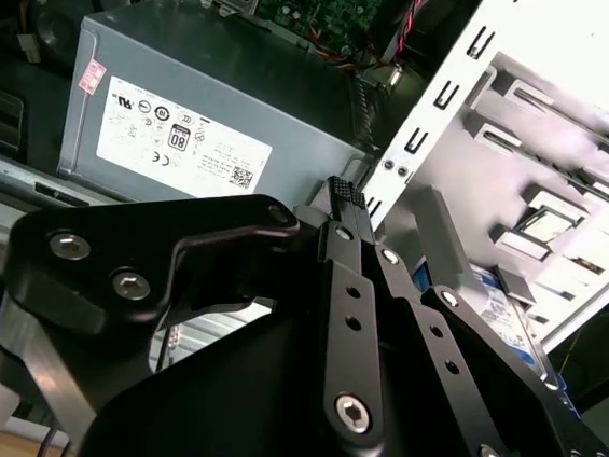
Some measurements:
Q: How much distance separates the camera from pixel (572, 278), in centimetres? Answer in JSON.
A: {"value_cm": 43.1}
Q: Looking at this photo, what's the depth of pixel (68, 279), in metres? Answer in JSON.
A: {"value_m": 0.067}
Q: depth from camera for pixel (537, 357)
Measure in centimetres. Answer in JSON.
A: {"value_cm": 33.3}
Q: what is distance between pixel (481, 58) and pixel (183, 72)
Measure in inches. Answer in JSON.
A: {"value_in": 4.9}
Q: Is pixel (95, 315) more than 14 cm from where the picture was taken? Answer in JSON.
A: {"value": false}
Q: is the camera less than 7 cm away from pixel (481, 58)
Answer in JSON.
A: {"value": false}
